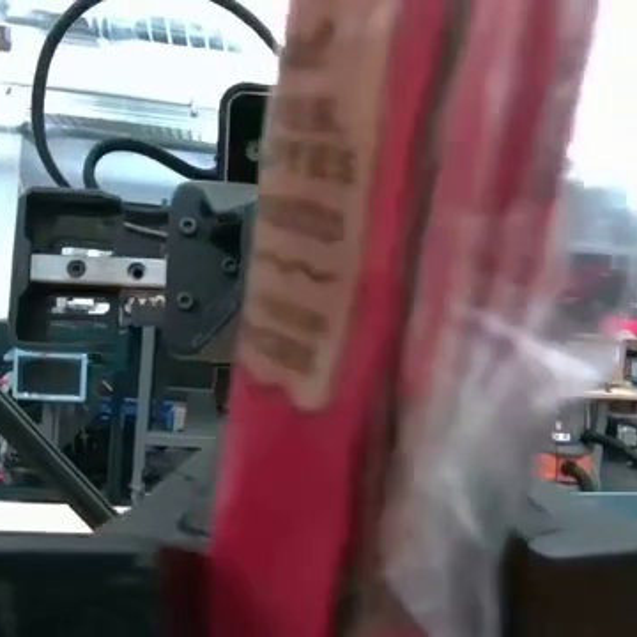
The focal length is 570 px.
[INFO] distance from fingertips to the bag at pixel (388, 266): 0.06m
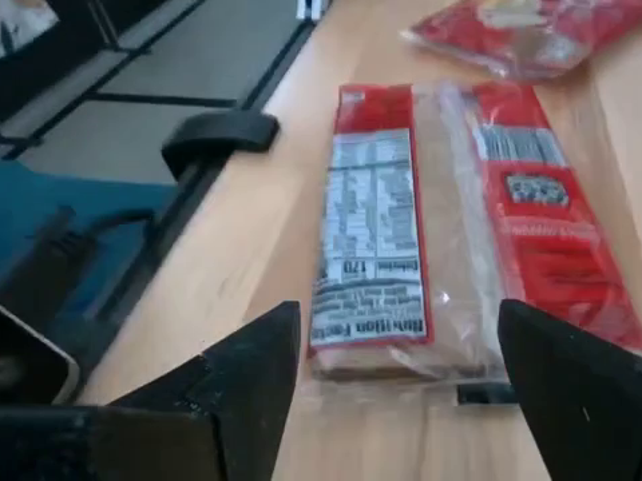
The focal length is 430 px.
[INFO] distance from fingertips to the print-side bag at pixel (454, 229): 0.06m
